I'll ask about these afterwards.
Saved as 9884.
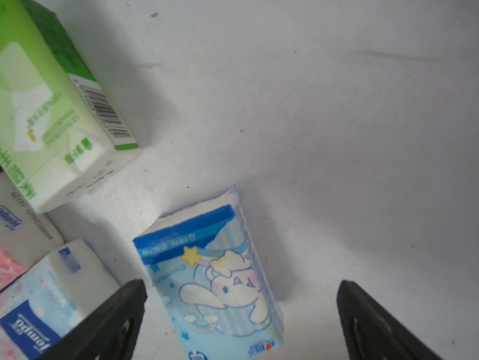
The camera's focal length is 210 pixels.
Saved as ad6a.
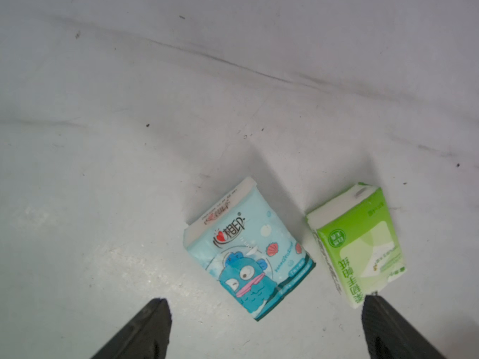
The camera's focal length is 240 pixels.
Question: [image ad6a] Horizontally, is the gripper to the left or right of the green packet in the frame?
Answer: Left

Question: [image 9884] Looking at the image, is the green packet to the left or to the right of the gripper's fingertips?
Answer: Left

